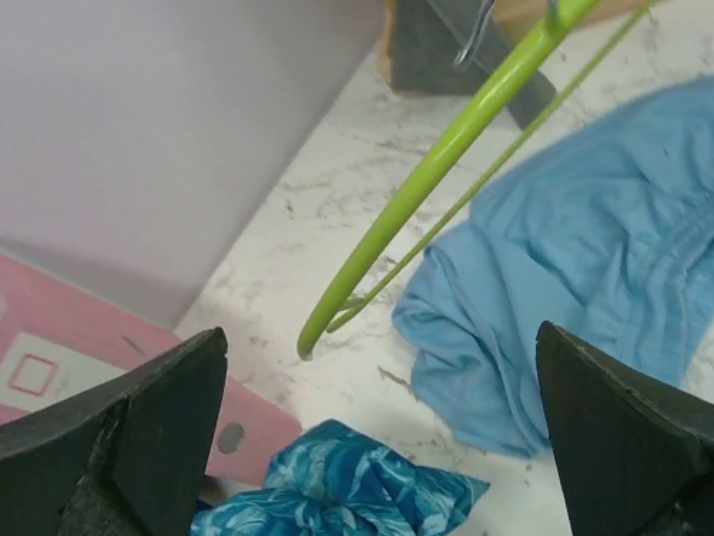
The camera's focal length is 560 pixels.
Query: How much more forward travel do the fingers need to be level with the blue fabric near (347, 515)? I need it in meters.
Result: 0.030 meters
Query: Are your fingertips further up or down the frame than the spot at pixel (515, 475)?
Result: up
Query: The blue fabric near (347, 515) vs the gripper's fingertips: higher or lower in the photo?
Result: lower
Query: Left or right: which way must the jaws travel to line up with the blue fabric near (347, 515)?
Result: left
